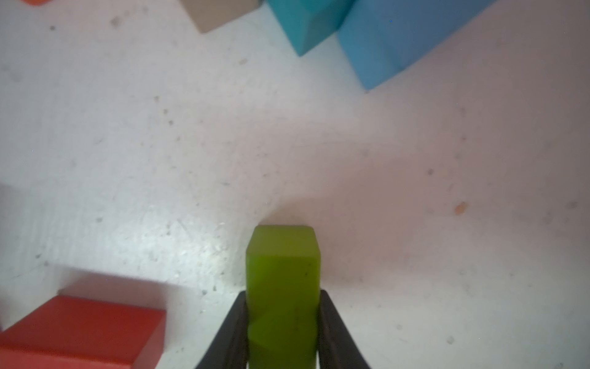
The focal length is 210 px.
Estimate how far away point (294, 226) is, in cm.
10.6
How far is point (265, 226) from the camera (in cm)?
10.3
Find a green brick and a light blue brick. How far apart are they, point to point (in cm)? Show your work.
Green brick: pixel (283, 250), depth ≈ 8.1 cm
Light blue brick: pixel (390, 31), depth ≈ 7.1 cm
Offset across the image ≈ 8.2 cm
Depth offset = 8.1 − 7.1 = 1.0 cm
Straight-line distance = √(offset across the image² + depth offset²) = √(8.2² + 1.0²) = 8.3 cm
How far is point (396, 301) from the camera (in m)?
0.124
